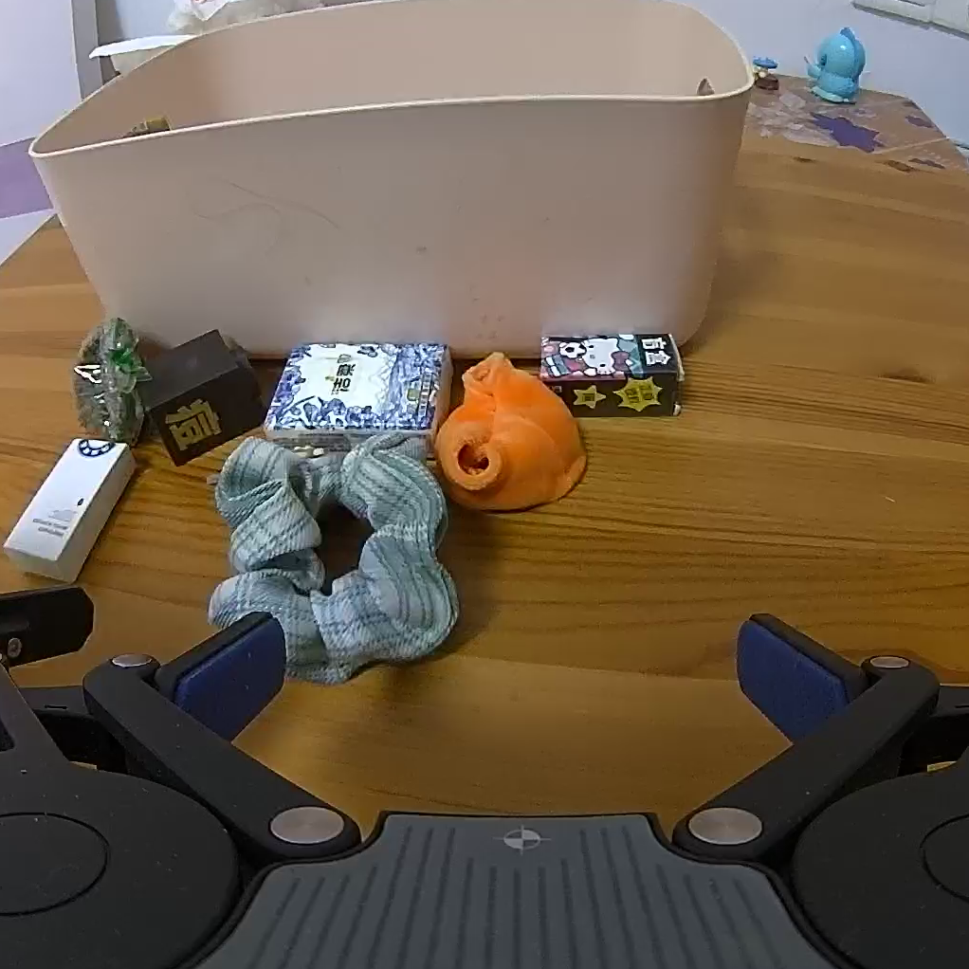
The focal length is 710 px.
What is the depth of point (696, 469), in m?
0.24
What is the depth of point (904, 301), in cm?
31.7
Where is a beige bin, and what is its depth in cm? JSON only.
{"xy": [469, 173], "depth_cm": 20.8}
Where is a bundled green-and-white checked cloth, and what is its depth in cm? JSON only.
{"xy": [395, 605], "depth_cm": 18.3}
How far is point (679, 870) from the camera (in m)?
0.05
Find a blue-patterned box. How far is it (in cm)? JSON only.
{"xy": [338, 395], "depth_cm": 24.6}
